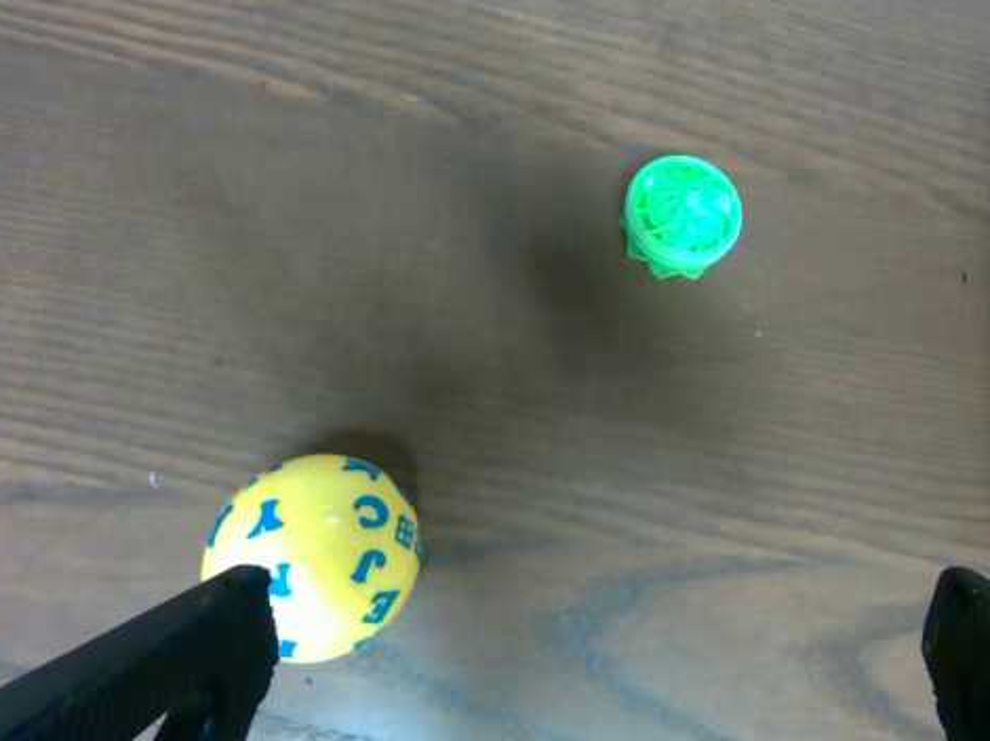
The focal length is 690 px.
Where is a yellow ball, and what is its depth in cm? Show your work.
Position in the image: (317, 523)
Endpoints: (250, 480), (388, 622)
Size in pixels = √((388 − 250)² + (622 − 480)²) = 198 px
Actual size ≈ 6.2 cm
Distance = focal length × actual size ÷ size in pixels = 690 × 6.2 ÷ 198 = 21.6 cm
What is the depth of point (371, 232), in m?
0.29
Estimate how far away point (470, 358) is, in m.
0.29
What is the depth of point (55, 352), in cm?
26.1
